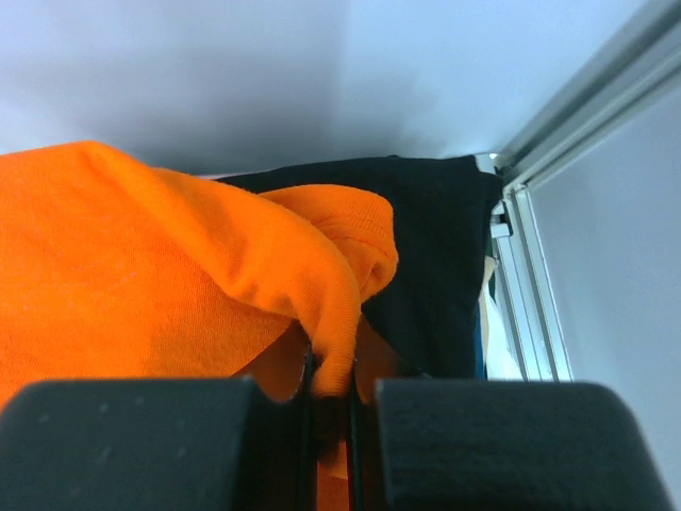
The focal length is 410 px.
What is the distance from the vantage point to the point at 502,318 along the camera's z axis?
0.327m

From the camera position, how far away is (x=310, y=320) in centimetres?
11.1

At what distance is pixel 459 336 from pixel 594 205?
0.172 meters

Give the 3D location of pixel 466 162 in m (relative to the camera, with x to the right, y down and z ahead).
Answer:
(0.051, -0.036, 0.161)

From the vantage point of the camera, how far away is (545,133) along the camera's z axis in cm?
28.5

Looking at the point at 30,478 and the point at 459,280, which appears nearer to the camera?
the point at 30,478

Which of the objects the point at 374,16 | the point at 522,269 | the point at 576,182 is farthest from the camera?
the point at 522,269

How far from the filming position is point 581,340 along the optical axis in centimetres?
29.4

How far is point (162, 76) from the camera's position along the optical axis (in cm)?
17.5

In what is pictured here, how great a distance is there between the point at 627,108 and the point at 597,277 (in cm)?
10.8

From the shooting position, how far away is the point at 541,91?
0.241 meters

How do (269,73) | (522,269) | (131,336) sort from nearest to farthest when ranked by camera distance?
1. (131,336)
2. (269,73)
3. (522,269)

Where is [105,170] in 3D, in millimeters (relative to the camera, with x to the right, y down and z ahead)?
(-72, -26, 128)

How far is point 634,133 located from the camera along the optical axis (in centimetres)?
22.7

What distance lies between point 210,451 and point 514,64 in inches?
9.21

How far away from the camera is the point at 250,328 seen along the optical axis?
0.129 meters

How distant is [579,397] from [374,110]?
0.220m

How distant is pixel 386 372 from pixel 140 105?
17.7 centimetres

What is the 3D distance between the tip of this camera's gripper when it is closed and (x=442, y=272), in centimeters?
4.7

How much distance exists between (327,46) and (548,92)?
14.9 centimetres

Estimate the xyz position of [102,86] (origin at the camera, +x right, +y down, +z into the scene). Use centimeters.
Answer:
(-10.1, -7.2, 17.6)

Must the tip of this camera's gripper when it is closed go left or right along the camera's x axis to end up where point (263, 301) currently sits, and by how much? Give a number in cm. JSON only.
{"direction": "left", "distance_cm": 2.0}

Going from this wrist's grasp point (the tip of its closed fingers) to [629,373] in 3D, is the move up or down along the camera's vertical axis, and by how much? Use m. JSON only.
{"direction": "down", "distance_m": 0.054}

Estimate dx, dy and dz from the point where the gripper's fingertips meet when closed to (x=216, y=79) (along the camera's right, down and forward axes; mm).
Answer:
(-52, -98, 34)

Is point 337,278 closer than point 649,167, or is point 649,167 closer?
point 337,278

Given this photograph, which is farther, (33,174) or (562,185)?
(562,185)

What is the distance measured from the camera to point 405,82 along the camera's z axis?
211 millimetres
